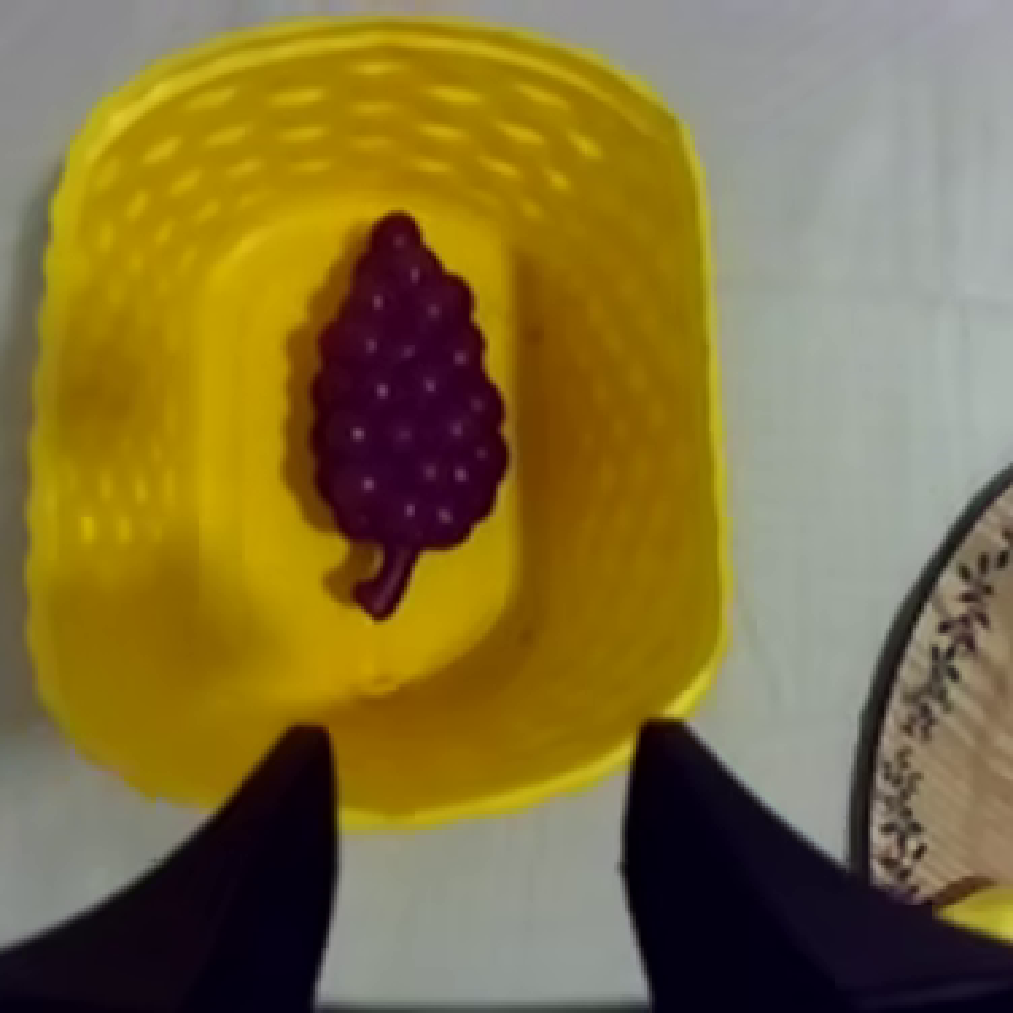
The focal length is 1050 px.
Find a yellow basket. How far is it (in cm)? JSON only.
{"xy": [311, 125], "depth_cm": 34.1}
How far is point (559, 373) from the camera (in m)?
0.387
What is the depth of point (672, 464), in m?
0.308
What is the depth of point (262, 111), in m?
0.324
